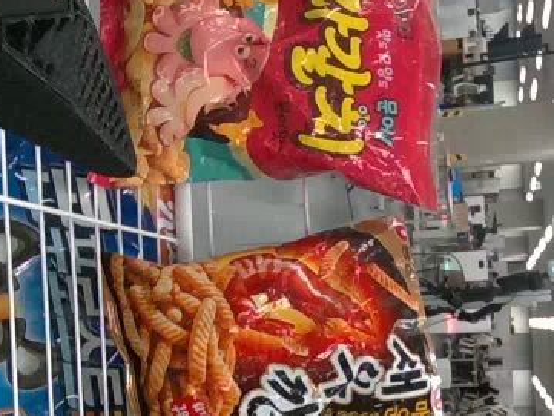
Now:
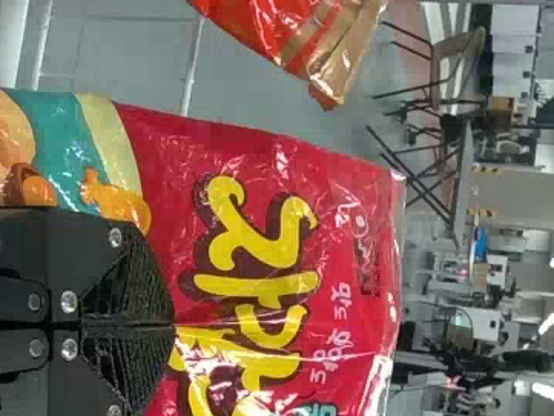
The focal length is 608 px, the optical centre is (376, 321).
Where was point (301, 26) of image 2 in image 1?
out of view
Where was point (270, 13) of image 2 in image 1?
out of view
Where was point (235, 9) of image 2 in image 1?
out of view
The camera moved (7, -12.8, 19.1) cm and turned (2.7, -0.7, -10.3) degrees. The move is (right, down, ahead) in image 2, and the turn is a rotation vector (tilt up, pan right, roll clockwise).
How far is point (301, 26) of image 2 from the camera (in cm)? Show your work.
Same point in image 1: out of view, so can't triangulate
Estimated depth ≈ 21.1 cm
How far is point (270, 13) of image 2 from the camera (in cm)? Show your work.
Same point in image 1: out of view, so can't triangulate
Estimated depth ≈ 20.6 cm
